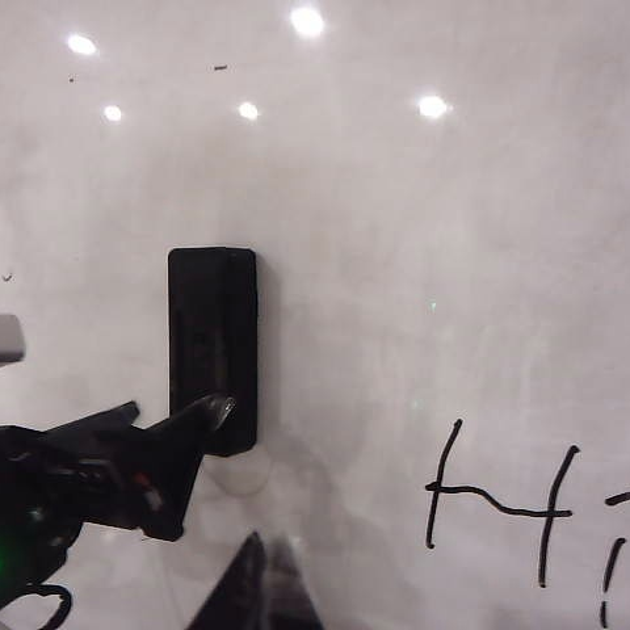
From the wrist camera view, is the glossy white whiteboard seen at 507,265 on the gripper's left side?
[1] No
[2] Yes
1
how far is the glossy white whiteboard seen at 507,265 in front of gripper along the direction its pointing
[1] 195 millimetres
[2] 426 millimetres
1
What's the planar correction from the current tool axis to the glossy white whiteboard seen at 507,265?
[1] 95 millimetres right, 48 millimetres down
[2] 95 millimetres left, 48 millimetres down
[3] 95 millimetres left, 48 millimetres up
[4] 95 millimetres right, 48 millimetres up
1
